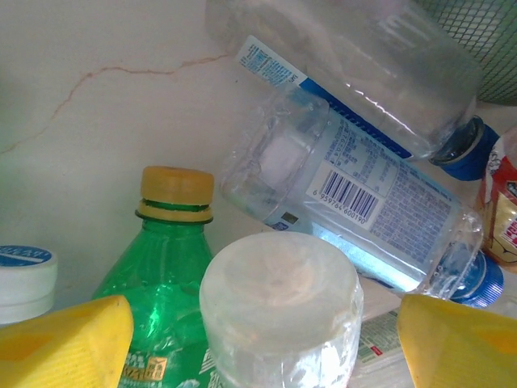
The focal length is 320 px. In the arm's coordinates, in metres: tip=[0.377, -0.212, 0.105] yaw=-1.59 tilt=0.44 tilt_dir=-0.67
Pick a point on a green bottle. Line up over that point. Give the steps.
Green bottle: pixel (154, 276)
Where the gripper would land: (264, 311)
Offset right in the picture: about -0.033 m
Offset up in the picture: about 0.000 m
Picture right, in the arm's axes = (cos(yaw), sin(yaw)) = (cos(-1.59), sin(-1.59)) = (-0.019, -1.000)
Picture up, in the arm's axes = (-sin(yaw), cos(yaw)) = (1.000, -0.019)
Move = offset right * picture right + offset up * picture up = -0.033 * (-0.019, -1.000) + 0.000 * (1.000, -0.019) = (0.001, 0.033) m
Target = tip + move = (0.377, -0.212) + (0.001, 0.033) = (0.378, -0.179) m
Distance to move = sqrt(0.001^2 + 0.033^2) = 0.033 m
Lined up before moving (within 0.02 m)? 0.033 >= 0.02, so no
